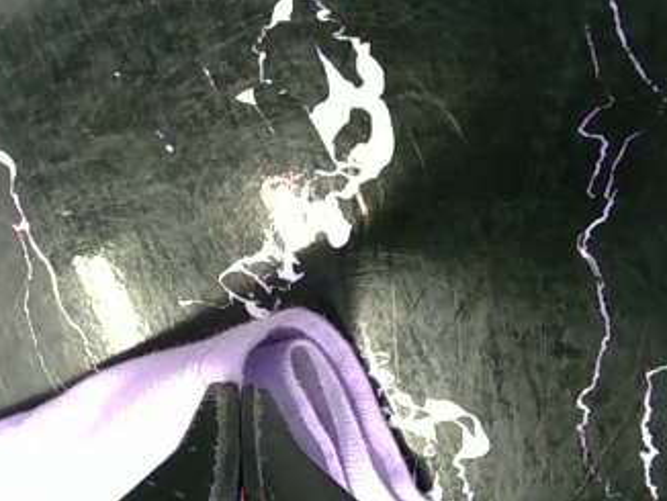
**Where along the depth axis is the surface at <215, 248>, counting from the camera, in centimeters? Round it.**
~18 cm.

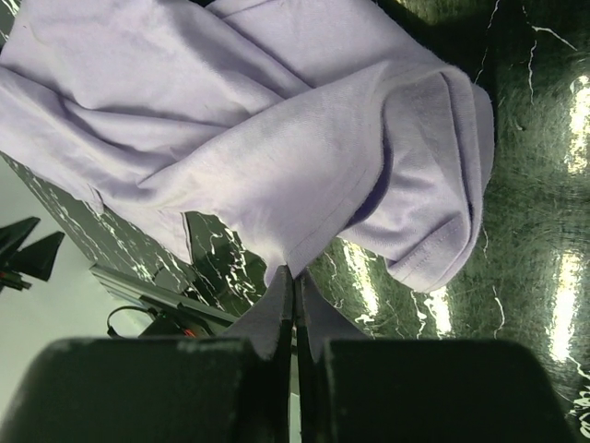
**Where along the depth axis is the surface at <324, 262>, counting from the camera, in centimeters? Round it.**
~30 cm.

